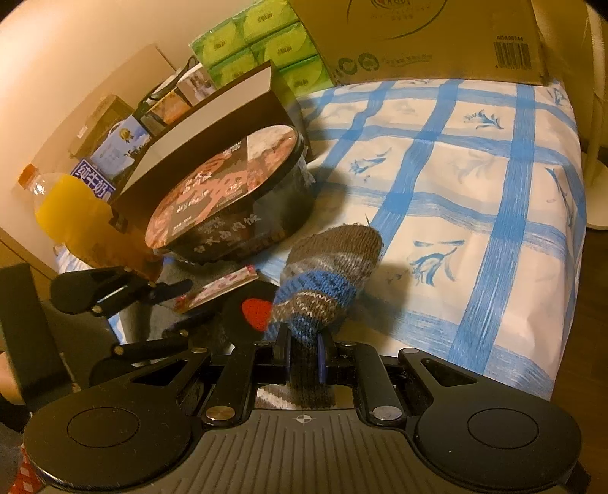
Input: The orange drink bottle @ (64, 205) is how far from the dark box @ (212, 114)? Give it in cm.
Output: Around 37.2 cm.
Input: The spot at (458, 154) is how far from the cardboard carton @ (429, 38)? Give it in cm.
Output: Around 22.8 cm.
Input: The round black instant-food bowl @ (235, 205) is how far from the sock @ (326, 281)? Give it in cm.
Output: Around 13.4 cm.
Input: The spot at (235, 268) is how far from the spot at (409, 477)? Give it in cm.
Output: Around 28.0 cm.
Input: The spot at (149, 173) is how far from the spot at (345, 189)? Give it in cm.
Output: Around 27.3 cm.
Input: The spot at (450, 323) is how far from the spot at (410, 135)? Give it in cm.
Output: Around 23.9 cm.
